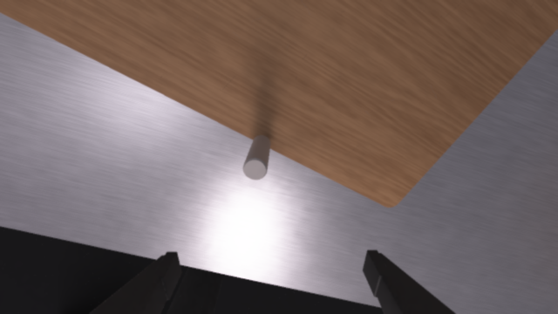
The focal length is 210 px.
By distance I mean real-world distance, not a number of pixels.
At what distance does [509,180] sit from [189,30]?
16.64 inches

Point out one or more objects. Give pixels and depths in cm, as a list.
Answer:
- cylinder (257,158): 17.9 cm

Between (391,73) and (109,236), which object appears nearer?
(391,73)

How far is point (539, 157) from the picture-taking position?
255mm

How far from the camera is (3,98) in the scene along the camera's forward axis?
0.757 feet

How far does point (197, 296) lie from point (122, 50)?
44.4 centimetres

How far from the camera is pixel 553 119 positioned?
0.24m

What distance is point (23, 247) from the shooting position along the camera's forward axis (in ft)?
4.04

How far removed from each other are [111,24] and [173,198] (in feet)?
0.67

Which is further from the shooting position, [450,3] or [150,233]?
[150,233]

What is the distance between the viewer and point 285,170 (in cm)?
26.3

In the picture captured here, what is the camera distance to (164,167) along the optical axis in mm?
262

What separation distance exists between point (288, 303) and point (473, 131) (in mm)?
1572

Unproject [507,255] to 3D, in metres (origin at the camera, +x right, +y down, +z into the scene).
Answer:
(0.353, 0.153, 0.317)

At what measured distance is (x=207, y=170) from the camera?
0.865 feet

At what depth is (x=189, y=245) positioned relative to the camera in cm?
31.2

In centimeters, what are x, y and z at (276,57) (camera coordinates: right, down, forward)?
(-0.2, -10.3, 21.3)
